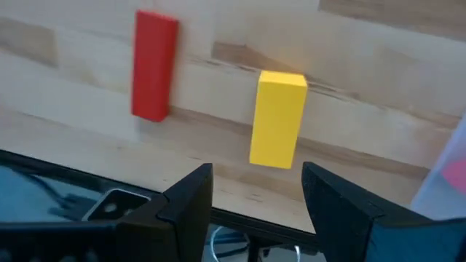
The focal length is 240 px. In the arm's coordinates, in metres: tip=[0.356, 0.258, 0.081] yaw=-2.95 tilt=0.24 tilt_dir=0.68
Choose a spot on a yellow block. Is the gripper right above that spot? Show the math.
Yellow block: at (282, 86)
Where the gripper would land: (270, 125)
Error right in the image ≈ 0.005 m
Error up in the image ≈ 0.026 m
Image right, in the arm's axes = (cos(yaw), sin(yaw)) = (cos(-2.95), sin(-2.95)) = (-0.982, -0.190)
Image up, in the arm's axes = (-sin(yaw), cos(yaw)) = (0.190, -0.982)
Move = error right × image right + error up × image up = 0.005 × (-0.982, -0.190) + 0.026 × (0.190, -0.982) = (0.000, -0.026) m
Goal = tip + move = (0.356, 0.258) + (0.000, -0.026) = (0.356, 0.232) m
Distance to move = √(0.000² + (-0.026)²) = 0.026 m
Lined up (within 0.02 m)? 0.026 ≥ 0.02, so no
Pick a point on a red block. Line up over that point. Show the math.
Red block: at (156, 25)
Where the gripper would land: (270, 125)
Error right in the image ≈ -0.081 m
Error up in the image ≈ 0.057 m
Image right, in the arm's axes = (cos(yaw), sin(yaw)) = (cos(-2.95), sin(-2.95)) = (-0.982, -0.190)
Image up, in the arm's axes = (-sin(yaw), cos(yaw)) = (0.190, -0.982)
Move = error right × image right + error up × image up = -0.081 × (-0.982, -0.190) + 0.057 × (0.190, -0.982) = (0.090, -0.041) m
Goal = tip + move = (0.356, 0.258) + (0.090, -0.041) = (0.446, 0.217) m
Distance to move = √(0.090² + (-0.041)²) = 0.099 m
Already lined up (within 0.02 m)? 0.099 ≥ 0.02, so no
